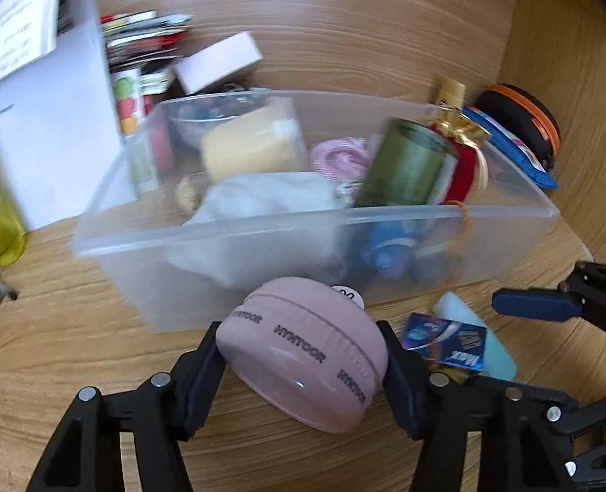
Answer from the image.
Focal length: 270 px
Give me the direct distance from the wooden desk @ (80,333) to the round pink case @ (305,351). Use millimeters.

roughly 144 mm

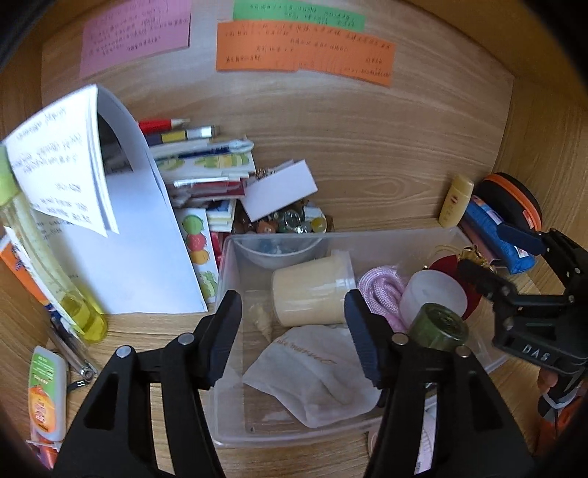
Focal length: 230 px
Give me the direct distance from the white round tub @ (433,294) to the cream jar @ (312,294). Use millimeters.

roughly 111 mm

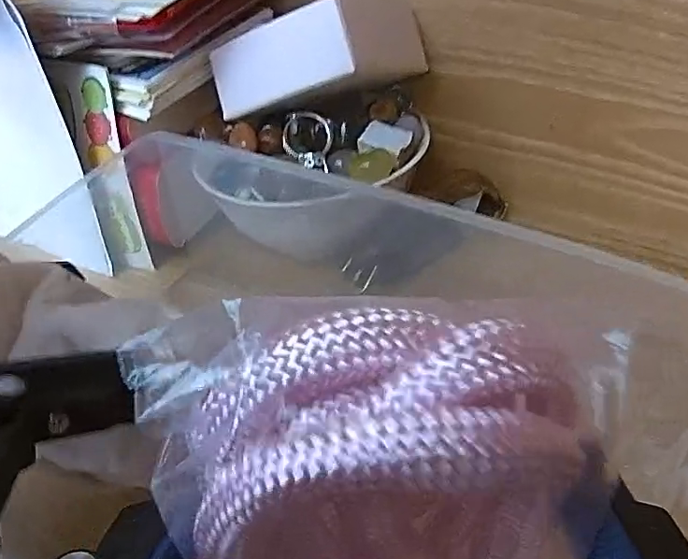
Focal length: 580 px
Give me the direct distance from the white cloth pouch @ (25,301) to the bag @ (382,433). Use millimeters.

roughly 107 mm

